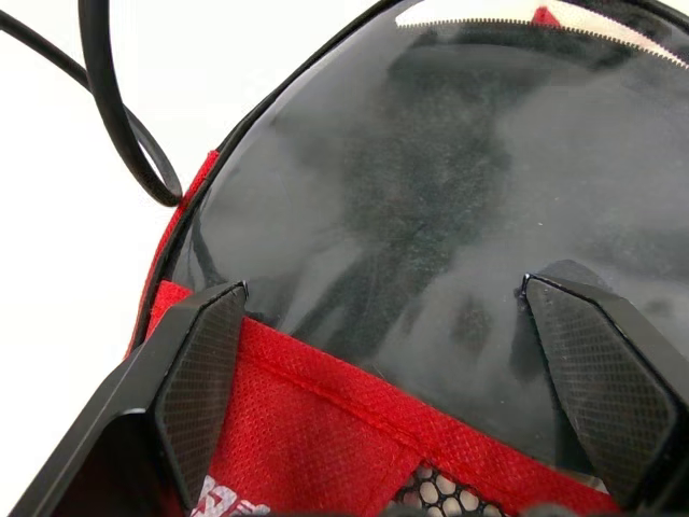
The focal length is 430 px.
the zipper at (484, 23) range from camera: 140 millimeters.
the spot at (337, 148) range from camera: 128 millimeters.
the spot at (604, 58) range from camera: 125 millimeters.
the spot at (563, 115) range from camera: 119 millimeters.
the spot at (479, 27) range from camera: 139 millimeters.
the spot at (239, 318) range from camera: 101 millimeters.
